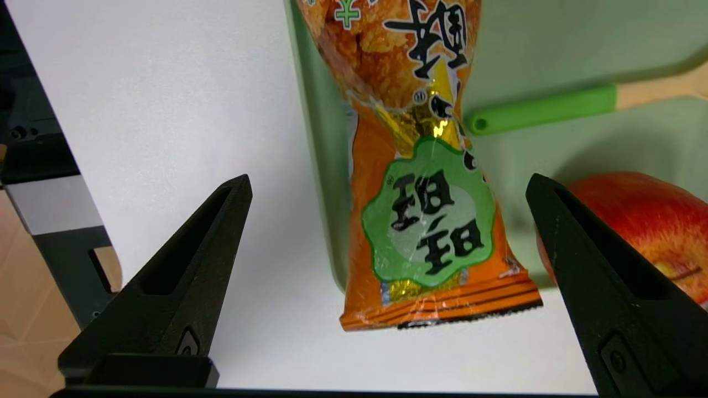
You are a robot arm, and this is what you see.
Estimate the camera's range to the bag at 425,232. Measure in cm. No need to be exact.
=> 16
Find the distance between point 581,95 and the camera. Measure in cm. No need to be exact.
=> 20
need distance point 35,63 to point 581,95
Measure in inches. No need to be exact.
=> 12
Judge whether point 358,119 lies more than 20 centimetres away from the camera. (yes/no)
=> no
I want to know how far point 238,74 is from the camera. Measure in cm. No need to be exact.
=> 20
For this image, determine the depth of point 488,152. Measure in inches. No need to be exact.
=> 9
